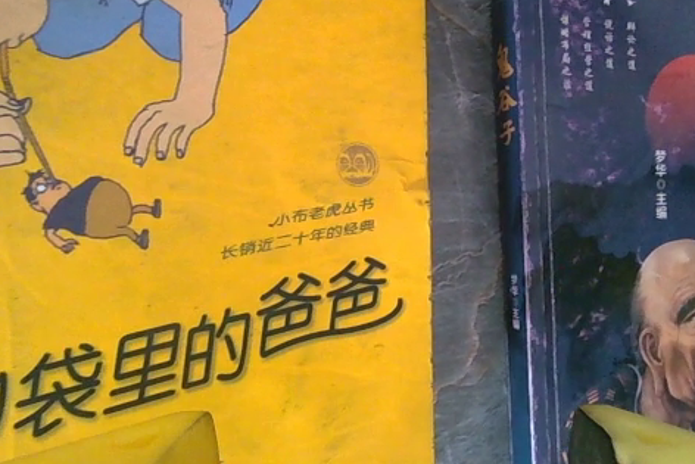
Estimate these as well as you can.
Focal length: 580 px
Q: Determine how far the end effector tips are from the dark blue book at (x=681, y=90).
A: 147 millimetres.
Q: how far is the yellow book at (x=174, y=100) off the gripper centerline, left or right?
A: 46 millimetres left.
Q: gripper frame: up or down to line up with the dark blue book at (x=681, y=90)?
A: Up.
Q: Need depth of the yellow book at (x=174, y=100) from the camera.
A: 120 millimetres.
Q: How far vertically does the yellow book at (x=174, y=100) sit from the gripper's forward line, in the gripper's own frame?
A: 43 millimetres up.
